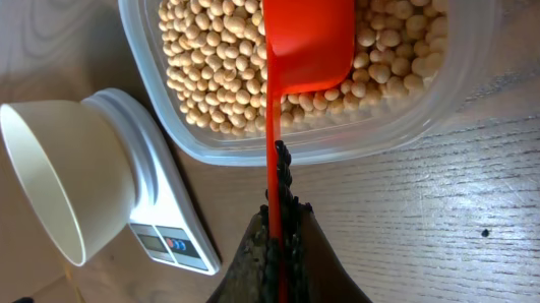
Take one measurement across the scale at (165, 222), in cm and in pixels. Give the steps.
Real size: about 22.0 cm
Opposite edges: (105, 89), (185, 268)
Size in the image = sqrt((185 - 105)^2 + (268 - 89)^2) = 196 px
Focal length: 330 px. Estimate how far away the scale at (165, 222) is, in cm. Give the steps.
Depth = focal length * real size / size in the image = 330 * 22.0 / 196 = 37.0 cm
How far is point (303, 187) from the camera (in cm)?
23.3
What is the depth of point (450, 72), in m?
0.088
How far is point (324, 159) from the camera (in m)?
0.125
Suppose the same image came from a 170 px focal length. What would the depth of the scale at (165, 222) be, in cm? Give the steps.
Depth = focal length * real size / size in the image = 170 * 22.0 / 196 = 19.1 cm
